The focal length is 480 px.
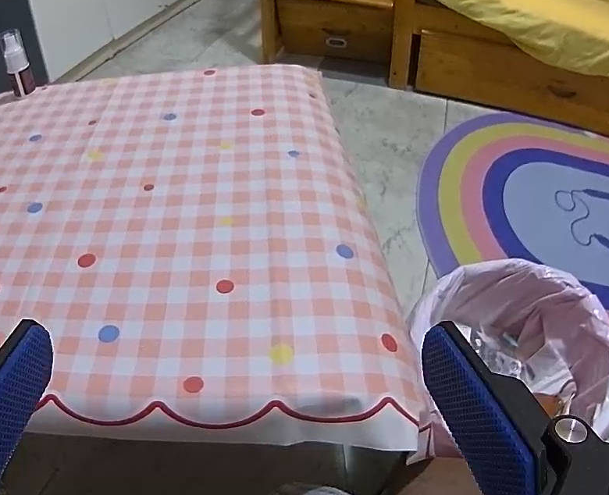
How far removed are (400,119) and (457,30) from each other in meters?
0.33

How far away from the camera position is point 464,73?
133.9 cm

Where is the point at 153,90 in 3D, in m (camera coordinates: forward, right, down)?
(0.557, -0.187, -0.195)

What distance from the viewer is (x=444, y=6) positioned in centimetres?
122.4

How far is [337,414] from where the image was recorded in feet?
0.93

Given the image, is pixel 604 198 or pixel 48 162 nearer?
pixel 48 162

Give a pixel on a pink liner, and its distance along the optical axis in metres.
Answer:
[527, 337], 0.600 metres

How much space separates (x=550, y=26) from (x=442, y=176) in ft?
1.86

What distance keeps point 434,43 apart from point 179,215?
118.5cm

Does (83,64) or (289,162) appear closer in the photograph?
(289,162)

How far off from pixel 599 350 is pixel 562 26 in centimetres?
103.2

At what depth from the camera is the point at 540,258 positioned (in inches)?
37.35

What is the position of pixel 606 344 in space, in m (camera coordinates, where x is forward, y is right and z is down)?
(0.484, 0.361, 0.123)

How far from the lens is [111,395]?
10.75 inches

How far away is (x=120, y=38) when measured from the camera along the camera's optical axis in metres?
1.65

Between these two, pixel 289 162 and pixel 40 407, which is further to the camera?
pixel 289 162

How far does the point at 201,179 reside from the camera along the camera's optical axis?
0.43 meters

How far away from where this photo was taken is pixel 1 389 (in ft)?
0.27
